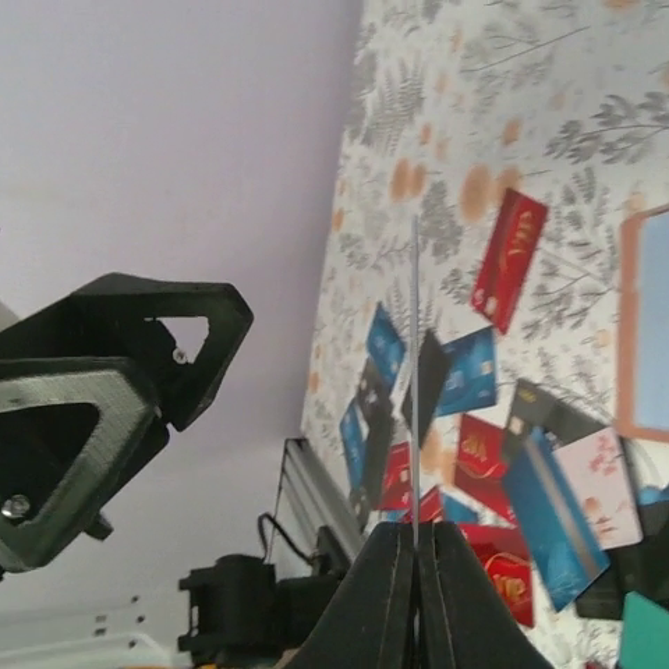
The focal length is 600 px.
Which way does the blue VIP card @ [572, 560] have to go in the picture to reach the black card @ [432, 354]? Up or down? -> Up
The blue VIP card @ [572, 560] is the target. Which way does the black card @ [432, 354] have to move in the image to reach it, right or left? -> Right
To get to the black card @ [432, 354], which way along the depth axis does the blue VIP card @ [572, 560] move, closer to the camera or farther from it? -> Farther
